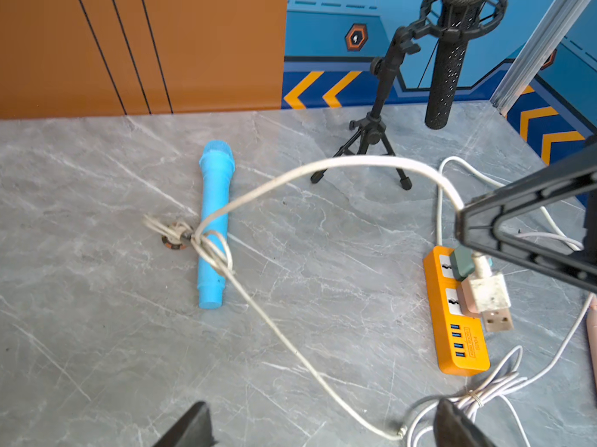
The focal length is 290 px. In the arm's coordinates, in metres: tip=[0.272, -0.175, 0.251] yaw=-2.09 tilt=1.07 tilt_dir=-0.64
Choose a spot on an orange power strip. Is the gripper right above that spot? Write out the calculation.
Orange power strip: pixel (458, 330)
Spot straight below the gripper: (275, 443)
Gap right in the picture ≈ 0.212 m
Gap up in the picture ≈ 0.109 m
Picture right, in the arm's axes = (cos(yaw), sin(yaw)) = (cos(-2.09), sin(-2.09)) = (-0.496, -0.868)
Picture up, in the arm's axes = (-sin(yaw), cos(yaw)) = (0.868, -0.496)
Move = gap right * picture right + gap up * picture up = 0.212 * (-0.496, -0.868) + 0.109 * (0.868, -0.496) = (-0.011, -0.238) m
Target = tip + move = (0.272, -0.175) + (-0.011, -0.238) = (0.261, -0.413) m
Distance to move = sqrt((-0.011)^2 + (-0.238)^2) = 0.238 m
Lined up (within 0.02 m)? 0.238 >= 0.02, so no
